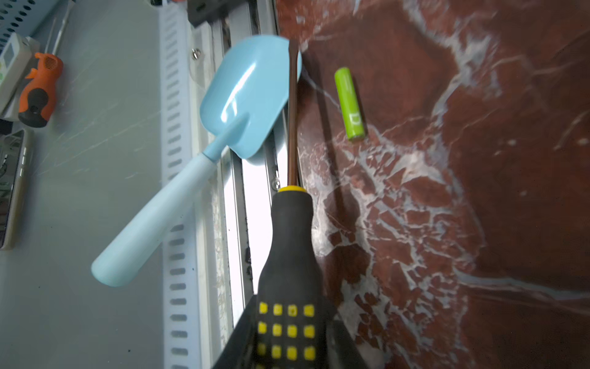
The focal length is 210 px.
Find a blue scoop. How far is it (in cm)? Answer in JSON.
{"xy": [246, 96], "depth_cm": 15.9}
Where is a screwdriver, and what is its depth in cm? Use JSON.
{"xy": [41, 103], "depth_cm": 28.6}
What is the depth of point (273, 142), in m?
0.155
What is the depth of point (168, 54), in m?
0.216
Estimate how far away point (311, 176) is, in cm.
14.0
